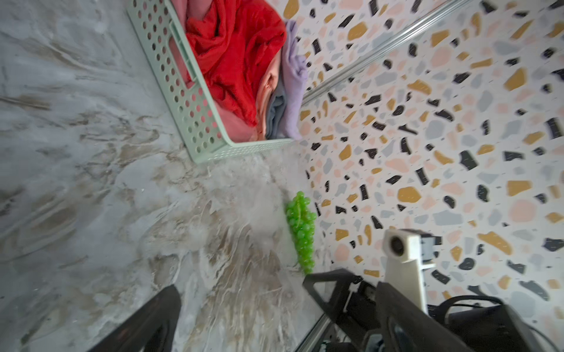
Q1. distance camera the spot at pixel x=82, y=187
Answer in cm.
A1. 18.1 cm

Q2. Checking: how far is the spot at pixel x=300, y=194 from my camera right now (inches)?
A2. 19.6 in

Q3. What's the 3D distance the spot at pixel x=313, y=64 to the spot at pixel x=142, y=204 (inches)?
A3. 28.3 in

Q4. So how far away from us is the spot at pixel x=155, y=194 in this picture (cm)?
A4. 23.7 cm

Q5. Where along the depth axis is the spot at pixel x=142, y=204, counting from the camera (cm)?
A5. 22.0 cm

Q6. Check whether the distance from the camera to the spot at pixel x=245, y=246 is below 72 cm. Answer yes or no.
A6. Yes

